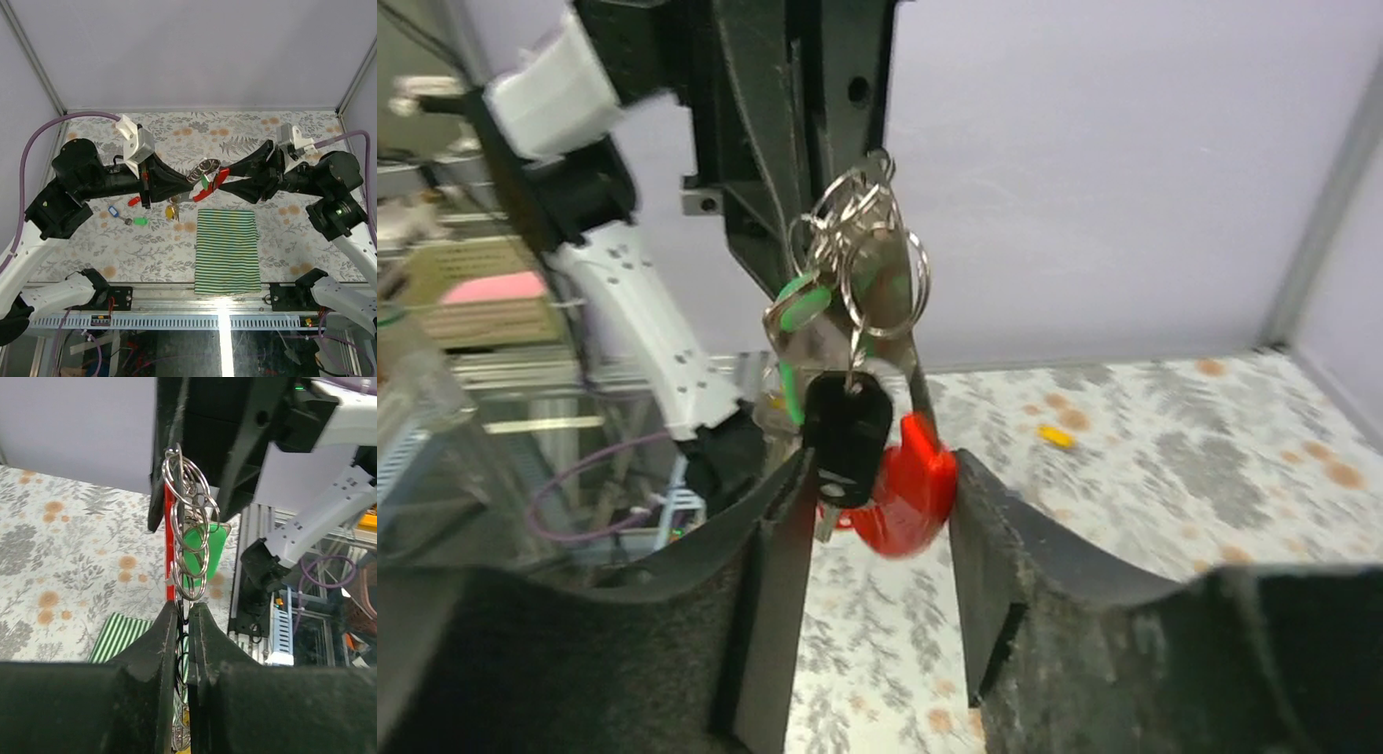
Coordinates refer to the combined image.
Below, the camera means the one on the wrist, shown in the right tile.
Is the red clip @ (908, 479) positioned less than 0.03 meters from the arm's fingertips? Yes
